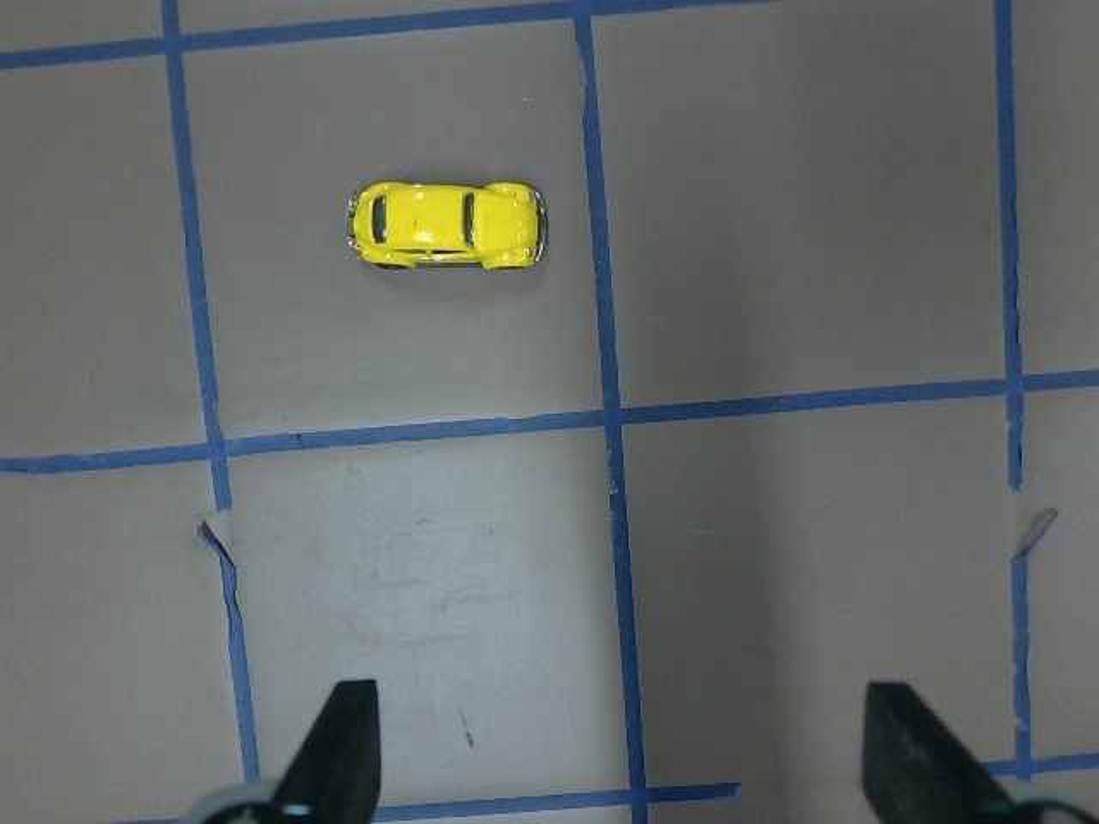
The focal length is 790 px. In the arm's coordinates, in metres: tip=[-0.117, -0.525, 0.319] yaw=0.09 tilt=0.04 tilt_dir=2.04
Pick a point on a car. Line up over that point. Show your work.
Car: at (447, 227)
Where the gripper would land: (582, 471)
Offset right in the picture ≈ -0.076 m
Offset up in the picture ≈ 0.142 m
Picture right, in the arm's axes = (cos(yaw), sin(yaw)) = (cos(0.09), sin(0.09)) = (0.996, 0.090)
Picture up, in the arm's axes = (-sin(yaw), cos(yaw)) = (-0.090, 0.996)
Move = offset right · picture right + offset up · picture up = -0.076 · (0.996, 0.090) + 0.142 · (-0.090, 0.996) = (-0.088, 0.135) m
Target = tip + move = (-0.117, -0.525) + (-0.088, 0.135) = (-0.205, -0.390) m
Length of the move = √((-0.088)² + 0.135²) = 0.161 m
Lined up before moving (within 0.02 m)? 0.161 ≥ 0.02, so no
